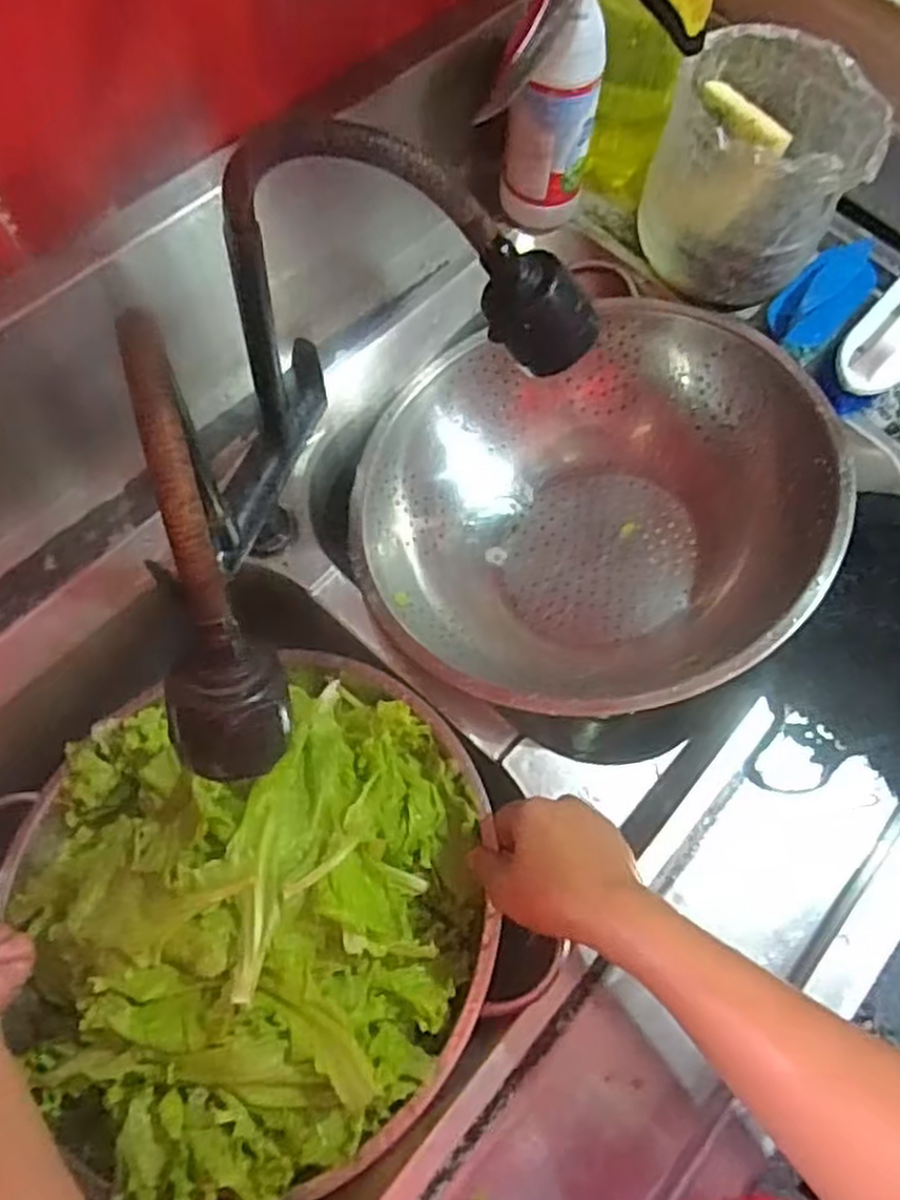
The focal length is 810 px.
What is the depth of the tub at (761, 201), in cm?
64.8
